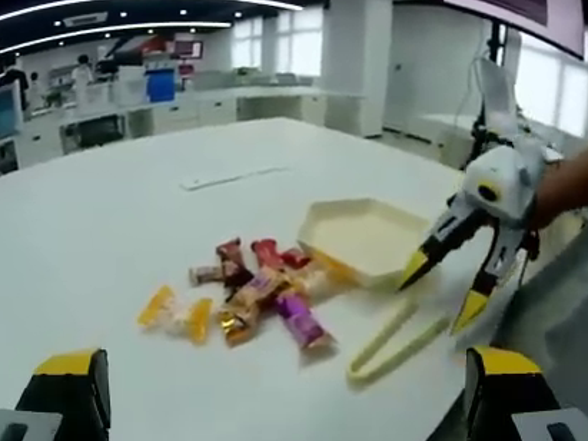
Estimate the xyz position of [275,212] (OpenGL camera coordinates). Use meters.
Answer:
(-0.032, 0.014, -0.527)

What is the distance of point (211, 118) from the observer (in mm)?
2490

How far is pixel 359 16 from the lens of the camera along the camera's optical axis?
3.650 m

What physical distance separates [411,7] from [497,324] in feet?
17.950

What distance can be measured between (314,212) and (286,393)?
30.1cm

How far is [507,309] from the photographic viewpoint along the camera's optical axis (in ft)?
1.031

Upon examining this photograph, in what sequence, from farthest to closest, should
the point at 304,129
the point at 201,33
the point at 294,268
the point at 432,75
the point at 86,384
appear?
the point at 201,33 → the point at 432,75 → the point at 304,129 → the point at 294,268 → the point at 86,384

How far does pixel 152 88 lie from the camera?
2.167 metres

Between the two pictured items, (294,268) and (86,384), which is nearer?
(86,384)

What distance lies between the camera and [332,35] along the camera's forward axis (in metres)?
4.101

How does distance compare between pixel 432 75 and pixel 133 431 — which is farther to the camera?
pixel 432 75

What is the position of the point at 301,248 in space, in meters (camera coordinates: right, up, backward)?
(0.009, -0.036, -0.392)

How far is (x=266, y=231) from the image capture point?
1.532 ft

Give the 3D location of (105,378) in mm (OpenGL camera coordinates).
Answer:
(-70, -59, -85)

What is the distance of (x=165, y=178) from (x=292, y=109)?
9.082ft

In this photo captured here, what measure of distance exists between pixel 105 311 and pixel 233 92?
3.146 m

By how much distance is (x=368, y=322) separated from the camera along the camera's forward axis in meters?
0.307

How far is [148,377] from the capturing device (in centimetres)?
22.4

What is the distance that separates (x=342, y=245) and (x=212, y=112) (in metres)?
2.404

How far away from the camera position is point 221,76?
3.854m

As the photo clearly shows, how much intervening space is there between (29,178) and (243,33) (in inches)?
270.79

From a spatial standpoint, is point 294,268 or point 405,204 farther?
point 405,204

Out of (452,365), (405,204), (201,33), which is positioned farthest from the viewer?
(201,33)
